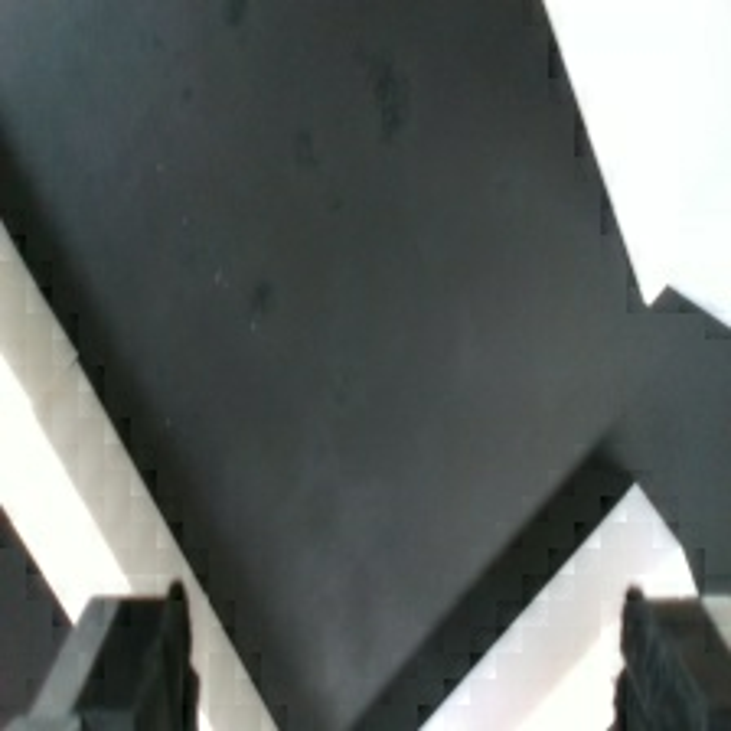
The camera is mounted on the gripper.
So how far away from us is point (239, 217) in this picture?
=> approximately 18.3 cm
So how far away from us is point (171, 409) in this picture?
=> approximately 19.3 cm
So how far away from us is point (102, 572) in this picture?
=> approximately 17.8 cm
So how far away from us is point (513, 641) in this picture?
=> approximately 20.9 cm
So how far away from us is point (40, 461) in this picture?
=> approximately 16.9 cm
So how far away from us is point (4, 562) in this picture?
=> approximately 19.9 cm
